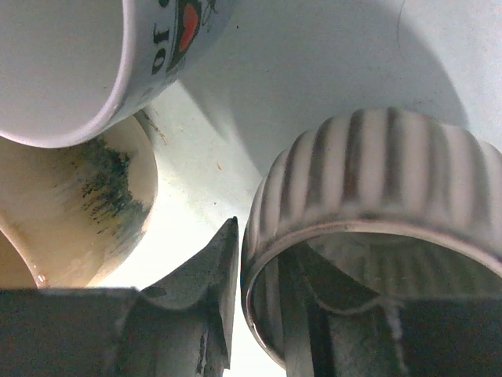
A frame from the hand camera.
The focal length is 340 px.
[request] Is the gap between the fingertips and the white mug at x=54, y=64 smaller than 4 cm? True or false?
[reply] False
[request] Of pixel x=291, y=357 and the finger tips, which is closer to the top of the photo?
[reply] The finger tips
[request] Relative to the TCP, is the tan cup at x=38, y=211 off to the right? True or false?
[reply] False
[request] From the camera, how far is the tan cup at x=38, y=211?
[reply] About 10.9 cm
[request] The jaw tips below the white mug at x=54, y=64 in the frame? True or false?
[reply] True
